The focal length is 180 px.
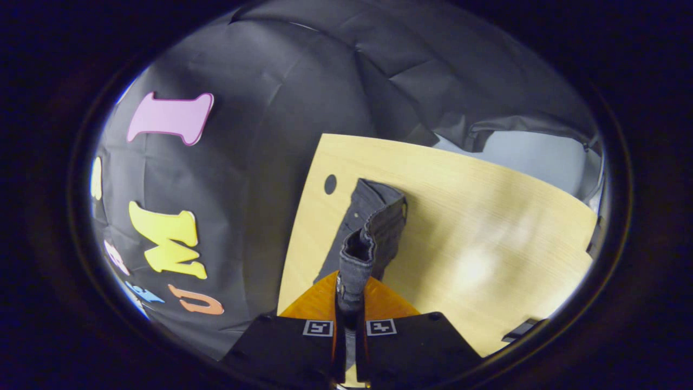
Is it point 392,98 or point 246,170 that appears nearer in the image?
point 246,170

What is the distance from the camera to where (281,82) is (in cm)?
39.2

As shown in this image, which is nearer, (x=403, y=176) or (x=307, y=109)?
(x=403, y=176)

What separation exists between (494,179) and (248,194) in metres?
0.584

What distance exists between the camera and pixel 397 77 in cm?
52.0

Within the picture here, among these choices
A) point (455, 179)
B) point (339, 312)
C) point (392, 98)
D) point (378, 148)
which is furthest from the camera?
point (392, 98)

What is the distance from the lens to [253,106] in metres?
0.388

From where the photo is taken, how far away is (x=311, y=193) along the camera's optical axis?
547mm

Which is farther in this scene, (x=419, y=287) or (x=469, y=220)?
(x=419, y=287)

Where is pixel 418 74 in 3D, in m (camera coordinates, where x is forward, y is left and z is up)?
(0.477, -0.282, 0.567)

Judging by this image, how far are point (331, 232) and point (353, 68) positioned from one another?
2.059 feet

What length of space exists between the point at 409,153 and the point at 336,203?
23.2cm

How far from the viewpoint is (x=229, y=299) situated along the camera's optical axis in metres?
0.512

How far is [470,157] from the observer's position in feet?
0.678

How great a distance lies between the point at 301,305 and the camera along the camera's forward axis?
0.082 m

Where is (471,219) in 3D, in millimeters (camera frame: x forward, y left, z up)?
(198, -175, -33)

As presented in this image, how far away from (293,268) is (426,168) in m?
0.606

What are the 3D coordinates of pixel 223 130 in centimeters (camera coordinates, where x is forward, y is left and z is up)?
(35.7, 34.6, 21.7)

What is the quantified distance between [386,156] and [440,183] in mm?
129

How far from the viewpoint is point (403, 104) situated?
0.655 metres

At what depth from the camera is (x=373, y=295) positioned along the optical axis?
95mm

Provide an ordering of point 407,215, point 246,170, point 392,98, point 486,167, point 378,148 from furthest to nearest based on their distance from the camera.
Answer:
1. point 392,98
2. point 246,170
3. point 378,148
4. point 407,215
5. point 486,167

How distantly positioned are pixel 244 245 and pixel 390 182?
0.524 metres
